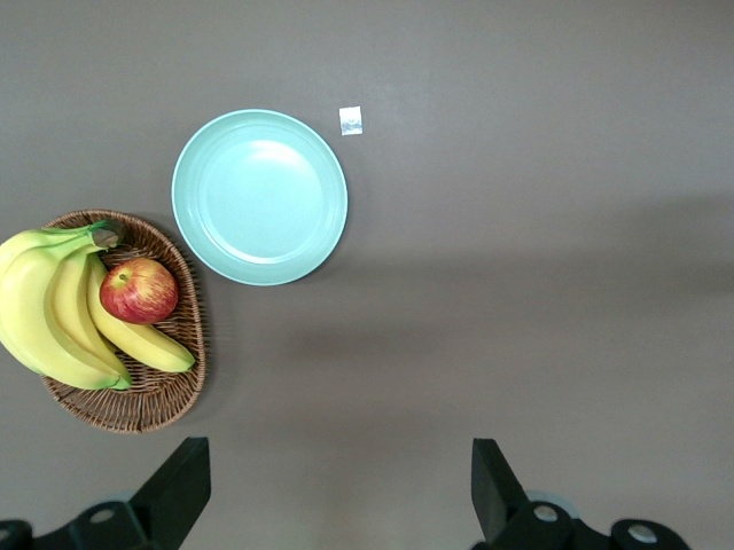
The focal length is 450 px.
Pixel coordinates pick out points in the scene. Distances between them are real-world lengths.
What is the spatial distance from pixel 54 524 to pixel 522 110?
829mm

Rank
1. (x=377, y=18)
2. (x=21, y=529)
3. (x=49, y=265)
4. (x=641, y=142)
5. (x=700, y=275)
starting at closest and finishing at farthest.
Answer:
1. (x=21, y=529)
2. (x=49, y=265)
3. (x=377, y=18)
4. (x=641, y=142)
5. (x=700, y=275)

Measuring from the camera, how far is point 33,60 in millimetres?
491

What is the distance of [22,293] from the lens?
16.62 inches

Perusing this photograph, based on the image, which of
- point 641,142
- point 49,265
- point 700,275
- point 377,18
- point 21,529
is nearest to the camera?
point 21,529

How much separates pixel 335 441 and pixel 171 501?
50.2 cm

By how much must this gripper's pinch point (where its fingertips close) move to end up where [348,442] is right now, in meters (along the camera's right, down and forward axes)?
(-0.020, 0.158, 0.434)

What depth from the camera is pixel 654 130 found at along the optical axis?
51.2 centimetres

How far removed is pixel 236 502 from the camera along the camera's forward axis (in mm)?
617

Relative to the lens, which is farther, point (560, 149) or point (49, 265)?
point (560, 149)

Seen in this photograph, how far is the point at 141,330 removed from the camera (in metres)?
0.511

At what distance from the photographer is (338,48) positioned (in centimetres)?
49.0

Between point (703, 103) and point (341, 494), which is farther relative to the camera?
point (341, 494)

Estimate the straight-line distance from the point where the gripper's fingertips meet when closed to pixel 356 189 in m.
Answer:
0.397

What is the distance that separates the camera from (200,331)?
0.526 metres

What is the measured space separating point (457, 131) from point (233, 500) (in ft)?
1.872

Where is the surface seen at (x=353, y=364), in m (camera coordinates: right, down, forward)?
(-0.022, 0.109, 0.573)

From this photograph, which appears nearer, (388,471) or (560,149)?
(560,149)

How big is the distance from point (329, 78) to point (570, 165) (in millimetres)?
297

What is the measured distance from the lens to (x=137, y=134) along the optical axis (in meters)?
0.507

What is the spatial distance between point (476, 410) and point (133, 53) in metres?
0.596

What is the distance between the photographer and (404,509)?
24.52 inches

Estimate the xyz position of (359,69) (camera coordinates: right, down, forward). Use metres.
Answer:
(-0.012, -0.236, 0.495)

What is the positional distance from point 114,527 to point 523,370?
547 millimetres

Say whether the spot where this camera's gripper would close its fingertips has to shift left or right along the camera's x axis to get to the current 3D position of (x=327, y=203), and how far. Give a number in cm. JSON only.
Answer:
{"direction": "left", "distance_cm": 4.0}

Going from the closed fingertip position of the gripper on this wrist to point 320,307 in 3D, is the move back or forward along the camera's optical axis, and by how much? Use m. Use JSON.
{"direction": "forward", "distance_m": 0.391}

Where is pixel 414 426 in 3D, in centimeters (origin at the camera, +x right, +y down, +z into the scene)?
(5.9, 19.7, 59.4)
